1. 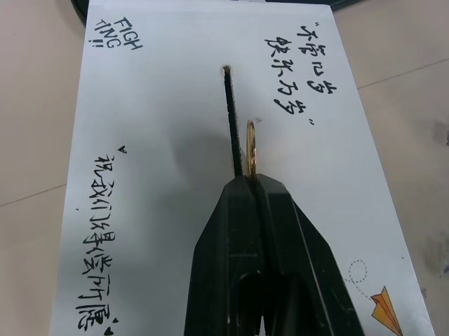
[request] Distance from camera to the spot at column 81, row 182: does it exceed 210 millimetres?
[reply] no
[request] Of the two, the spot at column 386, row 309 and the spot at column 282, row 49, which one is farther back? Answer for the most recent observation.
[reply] the spot at column 282, row 49
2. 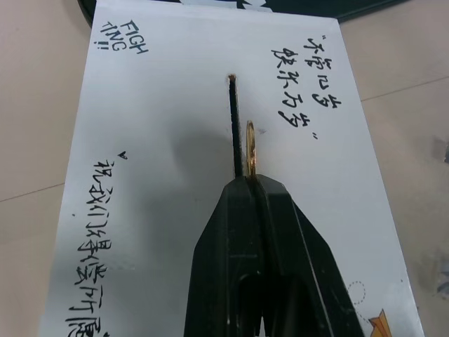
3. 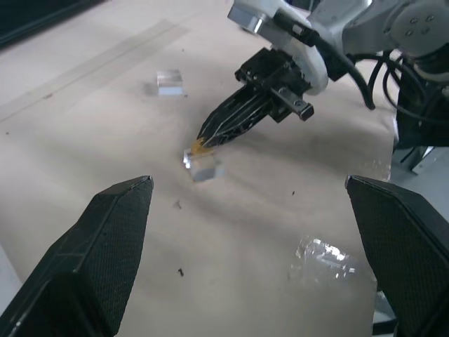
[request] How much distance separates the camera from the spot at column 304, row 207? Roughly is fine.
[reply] 254 millimetres
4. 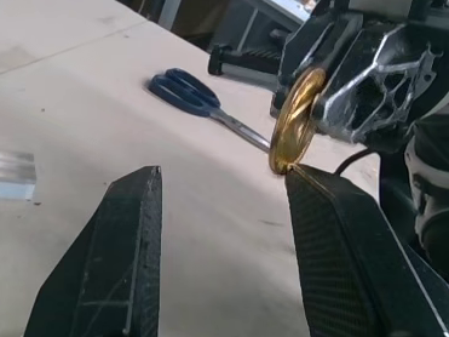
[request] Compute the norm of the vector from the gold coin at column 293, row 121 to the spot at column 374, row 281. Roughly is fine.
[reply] 54 millimetres
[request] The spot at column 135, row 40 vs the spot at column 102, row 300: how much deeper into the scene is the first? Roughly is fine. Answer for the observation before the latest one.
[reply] 352 millimetres
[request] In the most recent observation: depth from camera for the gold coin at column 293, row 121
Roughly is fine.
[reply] 112 millimetres
